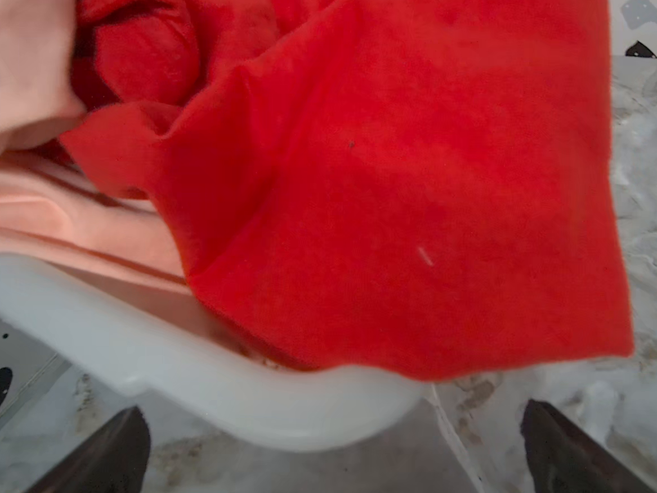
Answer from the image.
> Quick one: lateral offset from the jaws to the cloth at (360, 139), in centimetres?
Right by 0.7 centimetres.
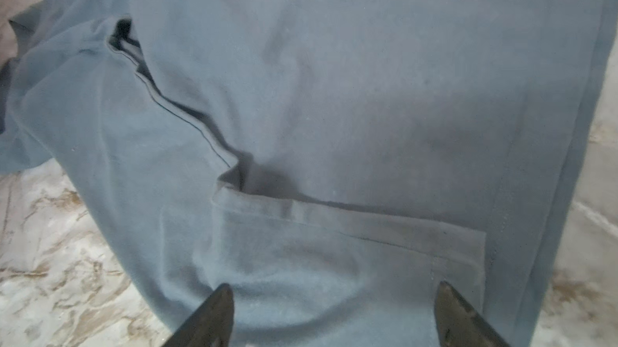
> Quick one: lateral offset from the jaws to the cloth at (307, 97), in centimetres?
Left by 1.7 centimetres.
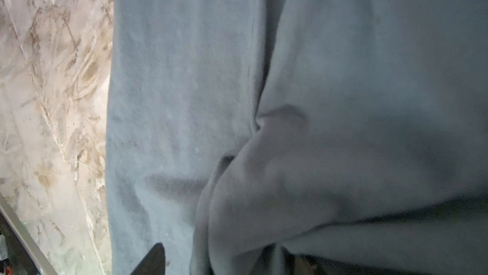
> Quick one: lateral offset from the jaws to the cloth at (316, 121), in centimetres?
Right by 3.7 centimetres.
